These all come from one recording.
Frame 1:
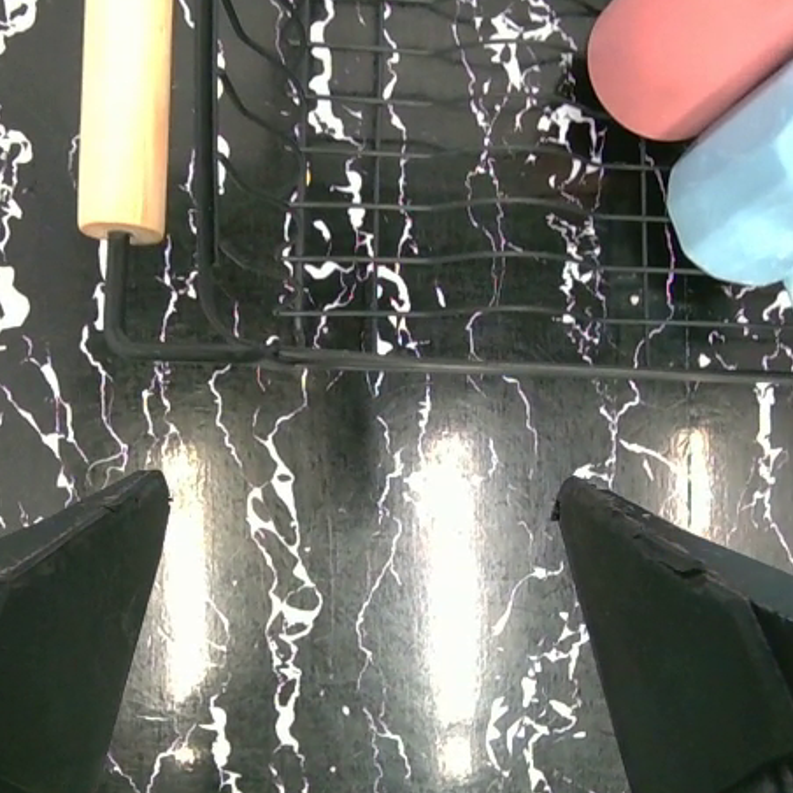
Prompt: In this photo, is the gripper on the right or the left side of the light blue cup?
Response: left

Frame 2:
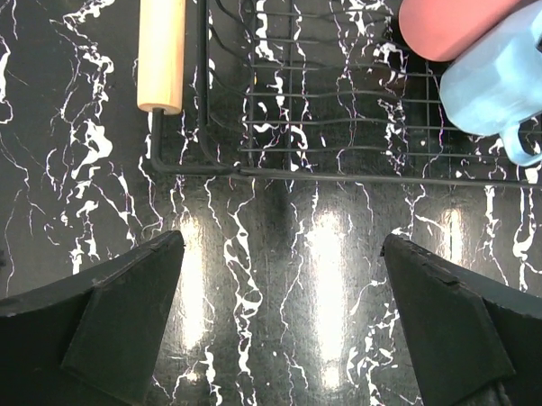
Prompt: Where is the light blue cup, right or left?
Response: right

